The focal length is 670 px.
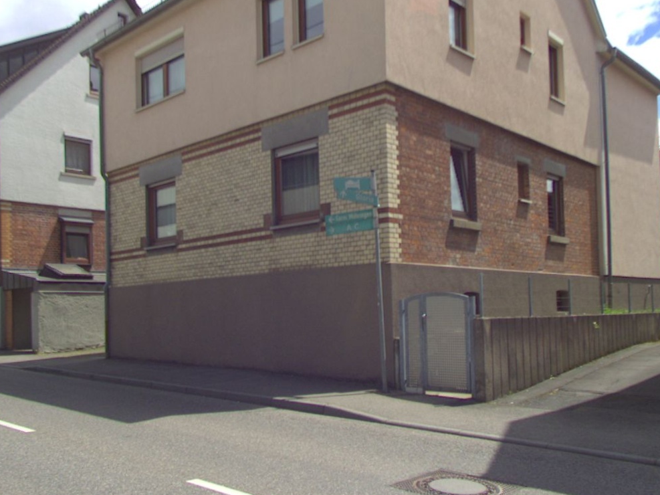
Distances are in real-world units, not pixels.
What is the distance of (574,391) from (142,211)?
32.7ft

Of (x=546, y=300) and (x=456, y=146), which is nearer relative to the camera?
(x=456, y=146)

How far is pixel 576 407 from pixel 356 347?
11.5 ft

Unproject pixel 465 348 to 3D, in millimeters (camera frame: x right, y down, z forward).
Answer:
(1908, 1390, 9522)

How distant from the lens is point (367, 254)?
10.8 meters

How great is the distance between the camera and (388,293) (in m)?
10.4

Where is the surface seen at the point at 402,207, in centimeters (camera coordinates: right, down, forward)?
(117, -61, 1088)

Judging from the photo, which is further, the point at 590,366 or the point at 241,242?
the point at 241,242

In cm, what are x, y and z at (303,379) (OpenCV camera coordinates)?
(-44, 214, 1097)

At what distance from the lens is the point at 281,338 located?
11.9 metres

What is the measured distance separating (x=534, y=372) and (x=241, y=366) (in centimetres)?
533

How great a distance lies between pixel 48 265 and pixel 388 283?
45.7ft

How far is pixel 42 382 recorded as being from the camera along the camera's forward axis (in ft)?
39.0

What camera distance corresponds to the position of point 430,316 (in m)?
9.98

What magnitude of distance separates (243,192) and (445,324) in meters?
5.04

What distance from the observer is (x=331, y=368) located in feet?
36.4

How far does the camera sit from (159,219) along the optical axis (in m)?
15.4

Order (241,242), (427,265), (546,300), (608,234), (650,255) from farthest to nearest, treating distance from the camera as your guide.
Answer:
(650,255), (608,234), (546,300), (241,242), (427,265)

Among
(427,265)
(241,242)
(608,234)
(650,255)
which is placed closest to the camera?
(427,265)

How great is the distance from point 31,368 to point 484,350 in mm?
10162

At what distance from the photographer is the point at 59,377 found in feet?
42.6

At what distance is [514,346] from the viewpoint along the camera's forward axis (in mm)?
9921

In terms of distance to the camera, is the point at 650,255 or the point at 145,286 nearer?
the point at 145,286
